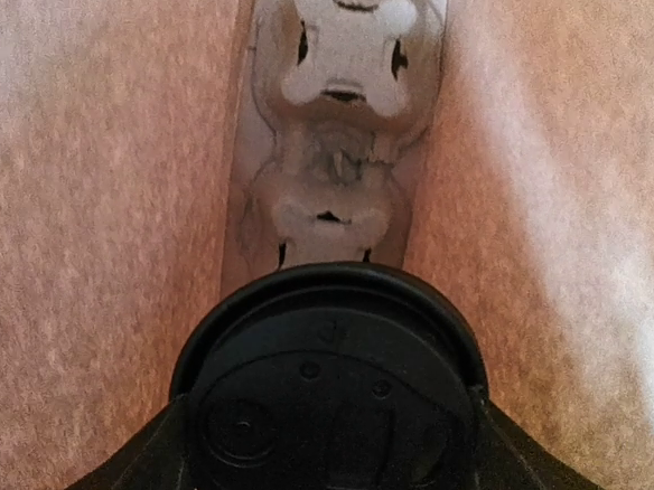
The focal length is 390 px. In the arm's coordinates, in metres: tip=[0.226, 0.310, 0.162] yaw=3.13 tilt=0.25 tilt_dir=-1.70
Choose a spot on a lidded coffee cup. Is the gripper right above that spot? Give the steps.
Lidded coffee cup: at (330, 383)
Where the gripper would land: (327, 418)
Error right in the picture ~ 0.001 m
Error up in the picture ~ 0.019 m
Picture right, in the arm's axes = (cos(yaw), sin(yaw)) = (cos(3.13), sin(3.13)) = (-1.000, 0.012)
Picture up, in the arm's axes = (-sin(yaw), cos(yaw)) = (-0.012, -1.000)
Move = error right * picture right + error up * picture up = 0.001 * (-1.000, 0.012) + 0.019 * (-0.012, -1.000) = (-0.001, -0.019) m
New position = tip + move = (0.226, 0.310) + (-0.001, -0.019) = (0.225, 0.291) m
Distance to move = sqrt((-0.001)**2 + (-0.019)**2) = 0.019 m
Lined up (within 0.02 m)? 0.019 < 0.02, so yes
